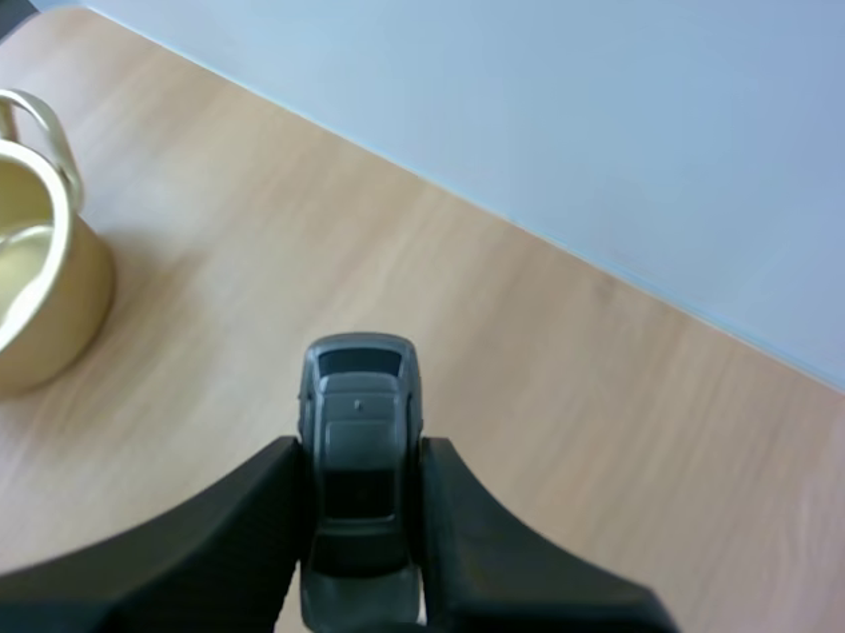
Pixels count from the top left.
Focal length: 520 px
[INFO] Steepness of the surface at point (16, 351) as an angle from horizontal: 73°
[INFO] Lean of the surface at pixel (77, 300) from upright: 19°
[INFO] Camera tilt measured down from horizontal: 67°
